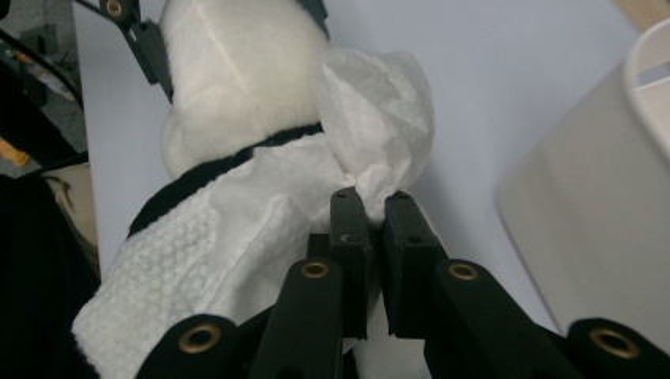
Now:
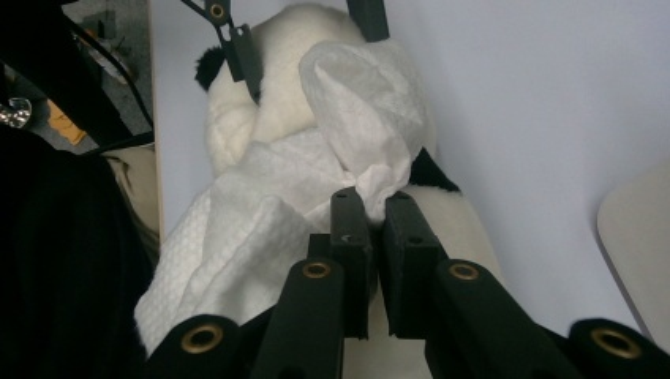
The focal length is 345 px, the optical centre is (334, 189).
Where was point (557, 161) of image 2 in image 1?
[465, 152]
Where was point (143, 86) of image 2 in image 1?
hidden
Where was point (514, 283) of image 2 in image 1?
hidden
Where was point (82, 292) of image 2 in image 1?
[22, 316]
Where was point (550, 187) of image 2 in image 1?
[460, 175]
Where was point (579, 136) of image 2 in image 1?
[484, 127]
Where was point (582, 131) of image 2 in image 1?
[486, 123]
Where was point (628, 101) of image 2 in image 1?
[524, 94]
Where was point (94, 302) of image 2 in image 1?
[36, 325]
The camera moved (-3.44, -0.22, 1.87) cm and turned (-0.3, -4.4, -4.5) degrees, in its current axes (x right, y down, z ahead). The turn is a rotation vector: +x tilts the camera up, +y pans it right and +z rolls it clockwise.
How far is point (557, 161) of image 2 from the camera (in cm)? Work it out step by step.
In image 1: (465, 152)
Lens distortion: small
Without the rotation = (465, 152) rotated by (0.3, 4.4, 4.5) degrees = (499, 161)
Shift in x = 499 - 557 = -58 px
Pixels from centre = 499 - 334 = 165 px
Depth = (focal length · move right - pixels from centre · move ahead) / shift = (345 · (-3.44) - 165 · 1.87) / (-58) = (-1186.8 - 308.55) / (-58) = -1495.35 / (-58) = 25.8 cm
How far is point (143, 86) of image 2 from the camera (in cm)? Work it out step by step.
In image 1: hidden, so can't triangulate
Depth by eye ≈ 113.0 cm
